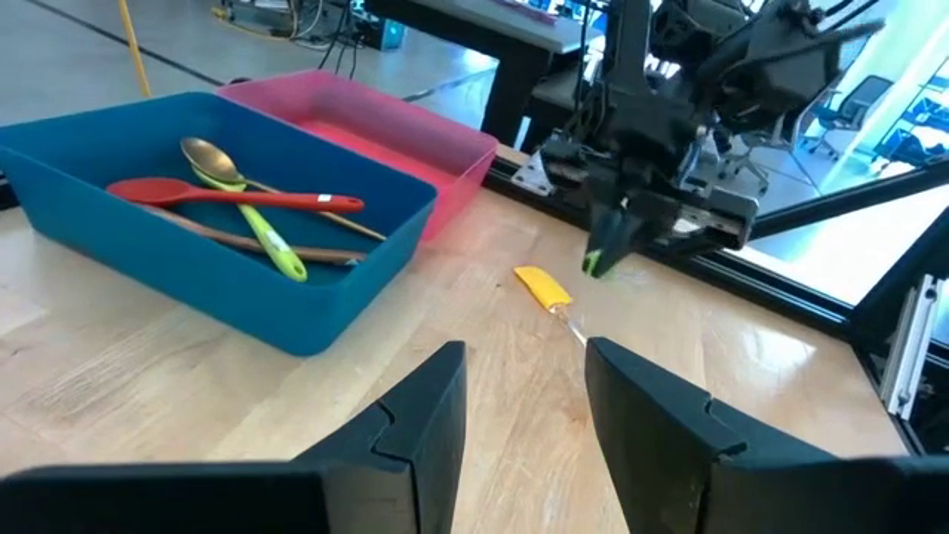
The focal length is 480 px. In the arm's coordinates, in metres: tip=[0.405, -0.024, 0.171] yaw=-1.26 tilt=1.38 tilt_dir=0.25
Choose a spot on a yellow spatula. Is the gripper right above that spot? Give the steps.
Yellow spatula: pixel (541, 287)
Where the gripper would land: below the picture
Gap right in the picture ≈ 0.098 m
Gap up in the picture ≈ 0.293 m
Picture right, in the arm's axes = (cos(yaw), sin(yaw)) = (cos(-1.26), sin(-1.26)) = (0.306, -0.952)
Picture up, in the arm's axes = (-sin(yaw), cos(yaw)) = (0.952, 0.306)
Move = gap right · picture right + gap up · picture up = 0.098 · (0.306, -0.952) + 0.293 · (0.952, 0.306) = (0.309, -0.004) m
Target = tip + move = (0.405, -0.024) + (0.309, -0.004) = (0.714, -0.028) m
Length of the move = √(0.309² + (-0.004)²) = 0.309 m
Lined up (within 0.02 m)? 0.309 ≥ 0.02, so no
